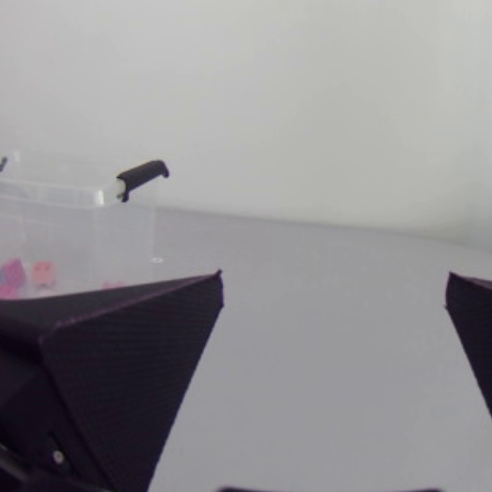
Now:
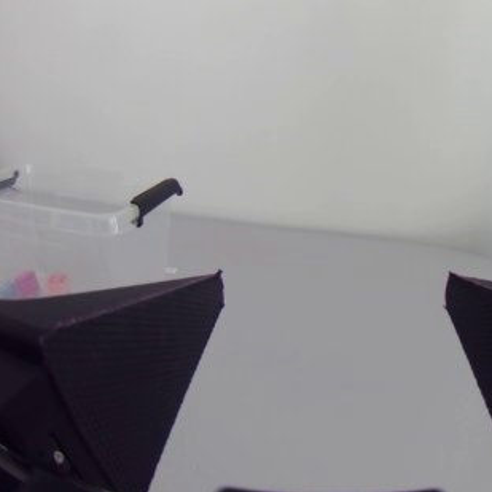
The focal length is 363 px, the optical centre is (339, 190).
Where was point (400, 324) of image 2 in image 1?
[388, 310]
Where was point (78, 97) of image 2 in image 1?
[67, 92]
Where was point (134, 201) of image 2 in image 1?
[120, 176]
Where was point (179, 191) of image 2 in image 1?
[165, 173]
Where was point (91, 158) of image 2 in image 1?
[78, 153]
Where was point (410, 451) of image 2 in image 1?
[402, 434]
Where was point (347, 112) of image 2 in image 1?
[334, 105]
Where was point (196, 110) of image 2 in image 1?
[183, 104]
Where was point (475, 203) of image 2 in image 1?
[462, 195]
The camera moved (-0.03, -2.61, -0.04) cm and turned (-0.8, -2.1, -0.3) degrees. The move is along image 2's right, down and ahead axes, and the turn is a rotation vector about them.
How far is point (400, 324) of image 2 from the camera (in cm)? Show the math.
Same point in image 1: (388, 310)
Lens distortion: too large to triangulate
Depth by eye ≈ 47.1 cm
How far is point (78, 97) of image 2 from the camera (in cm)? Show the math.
Same point in image 1: (67, 92)
Lens distortion: too large to triangulate
Depth by eye ≈ 72.7 cm
